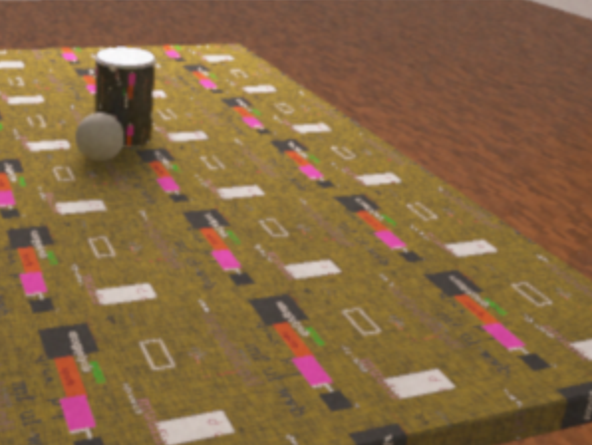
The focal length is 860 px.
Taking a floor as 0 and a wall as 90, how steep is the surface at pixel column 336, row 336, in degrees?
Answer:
0
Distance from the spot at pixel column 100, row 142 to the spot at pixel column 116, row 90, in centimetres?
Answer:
8
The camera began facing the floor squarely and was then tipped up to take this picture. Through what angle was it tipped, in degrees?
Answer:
65
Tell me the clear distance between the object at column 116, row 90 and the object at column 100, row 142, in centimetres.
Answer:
1
